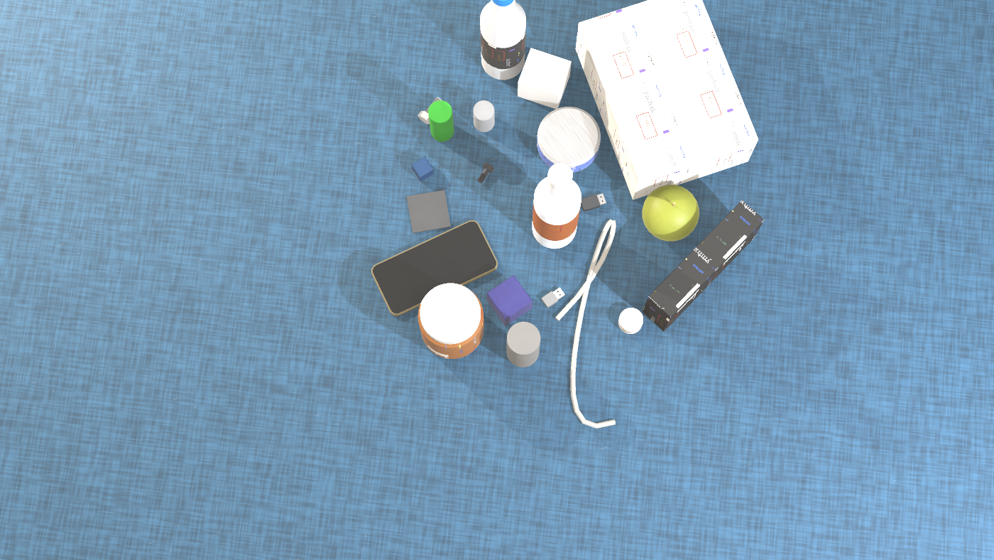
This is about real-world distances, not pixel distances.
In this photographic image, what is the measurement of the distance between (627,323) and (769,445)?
24.3cm

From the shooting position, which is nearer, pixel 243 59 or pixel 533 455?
pixel 533 455

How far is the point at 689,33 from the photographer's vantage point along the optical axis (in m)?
2.124

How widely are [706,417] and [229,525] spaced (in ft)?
2.075

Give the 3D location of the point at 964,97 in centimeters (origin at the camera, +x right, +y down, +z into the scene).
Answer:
(64.0, -24.9, 220.0)

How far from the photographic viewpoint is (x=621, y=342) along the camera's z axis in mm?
2119

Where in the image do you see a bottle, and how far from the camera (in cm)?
(556, 207), 199.5 cm

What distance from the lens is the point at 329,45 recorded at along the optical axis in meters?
2.222

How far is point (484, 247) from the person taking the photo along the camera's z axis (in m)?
2.143

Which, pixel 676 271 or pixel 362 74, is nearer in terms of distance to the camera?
pixel 676 271

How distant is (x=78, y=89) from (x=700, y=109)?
0.849m

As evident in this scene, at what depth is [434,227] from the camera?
2.155 m

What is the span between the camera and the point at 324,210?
216.4 centimetres

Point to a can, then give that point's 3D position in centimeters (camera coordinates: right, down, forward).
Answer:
[569,138], at (9.6, -19.0, 215.1)

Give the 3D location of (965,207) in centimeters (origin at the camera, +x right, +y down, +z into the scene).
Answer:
(63.0, -9.8, 216.2)

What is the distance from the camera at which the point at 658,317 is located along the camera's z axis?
208.4 cm

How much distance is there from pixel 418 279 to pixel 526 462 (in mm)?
281

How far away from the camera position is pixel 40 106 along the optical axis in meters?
2.202
